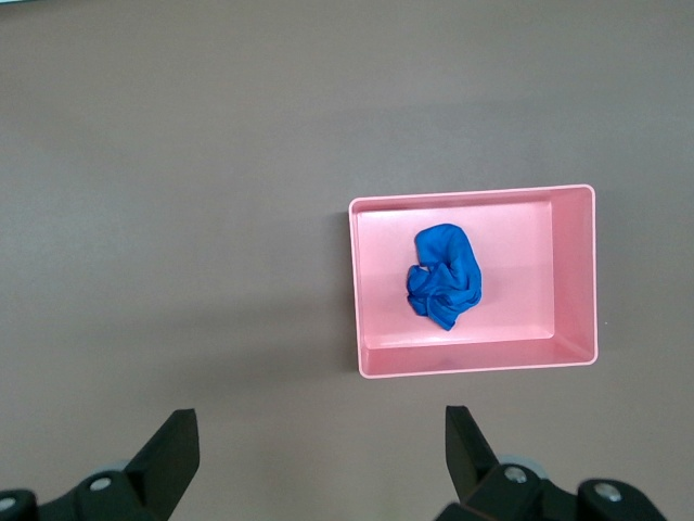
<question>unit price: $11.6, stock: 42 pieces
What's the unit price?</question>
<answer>The unit price is $11.6.</answer>
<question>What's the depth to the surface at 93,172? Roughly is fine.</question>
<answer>That's 0.65m.</answer>
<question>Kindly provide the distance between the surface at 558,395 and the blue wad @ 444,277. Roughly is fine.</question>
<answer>~0.28m</answer>
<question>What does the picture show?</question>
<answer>A crumpled blue cloth lies in a pink rectangular tray on a plain grey surface, with two black gripper fingers at the bottom edge.</answer>
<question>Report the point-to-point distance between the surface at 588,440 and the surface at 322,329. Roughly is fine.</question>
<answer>Roughly 0.46m.</answer>
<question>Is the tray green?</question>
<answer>No, it's pink.</answer>
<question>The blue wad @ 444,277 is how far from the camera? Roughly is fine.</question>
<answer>Roughly 0.61m from the viewpoint.</answer>
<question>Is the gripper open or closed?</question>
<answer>The gripper is open.</answer>
